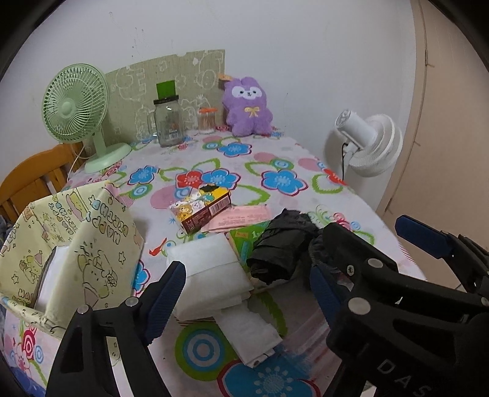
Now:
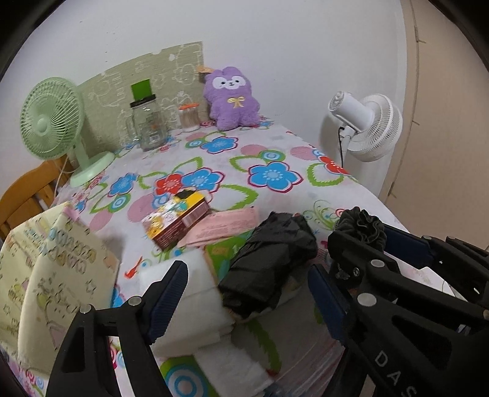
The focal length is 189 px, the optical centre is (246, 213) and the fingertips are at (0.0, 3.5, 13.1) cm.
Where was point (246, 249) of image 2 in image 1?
[267, 233]
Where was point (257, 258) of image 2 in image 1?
[278, 239]
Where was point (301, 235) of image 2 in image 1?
[308, 224]
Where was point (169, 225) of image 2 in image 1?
[197, 212]
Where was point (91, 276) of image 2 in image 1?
[123, 248]
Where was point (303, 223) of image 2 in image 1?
[308, 219]
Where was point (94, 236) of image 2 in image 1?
[128, 214]
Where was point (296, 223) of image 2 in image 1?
[303, 218]
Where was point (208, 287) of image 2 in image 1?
[231, 261]
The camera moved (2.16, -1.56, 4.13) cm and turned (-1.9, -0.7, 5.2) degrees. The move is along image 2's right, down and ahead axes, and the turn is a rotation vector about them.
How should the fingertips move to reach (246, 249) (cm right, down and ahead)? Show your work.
In image 1: (267, 233)
Lens distortion: small
With the camera's turn undone = (267, 233) rotated by (1.9, 0.7, -5.2) degrees = (271, 225)
Parallax in x = 271 - 246 = 25 px
Pixels from centre = 271 - 246 = 25 px
Depth = (focal length * move right - pixels from centre * move ahead) / parallax = (189 * 2.16 - 25 * 4.13) / 25 = (408.24 - 103.25) / 25 = 304.99 / 25 = 12.2 cm
Right of the camera = (x - centre x) * depth / focal length = (246 - 246) * 12.2 / 189 = 0.0 cm
Down from the camera = (y - centre y) * depth / focal length = (249 - 213) * 12.2 / 189 = 2.3 cm
From the fingertips = (right, down, depth) - fingertips = (0.0, 2.3, 12.2) - (0.0, 3.5, 13.1) = (0.0, -1.2, -0.9) cm
Would closing now pinch that exact spot? maybe
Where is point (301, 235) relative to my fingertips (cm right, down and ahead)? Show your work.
In image 1: (308, 224)
Lens distortion: small
With the camera's turn undone = (308, 224) rotated by (1.9, 0.7, -5.2) degrees = (311, 212)
Parallax in y = 212 - 235 = -23 px
Pixels from centre = 212 - 213 = -1 px
Depth = (focal length * move down - pixels from centre * move ahead) / parallax = (189 * (-1.56) - (-1) * 4.13) / (-23) = (-294.84 - (-4.13)) / (-23) = -290.71 / (-23) = 12.6 cm
Right of the camera = (x - centre x) * depth / focal length = (301 - 246) * 12.6 / 189 = 3.7 cm
Down from the camera = (y - centre y) * depth / focal length = (235 - 213) * 12.6 / 189 = 1.5 cm
From the fingertips = (right, down, depth) - fingertips = (3.7, 1.5, 12.6) - (0.0, 3.5, 13.1) = (3.7, -2.0, -0.5) cm
Would closing now pinch that exact spot? no
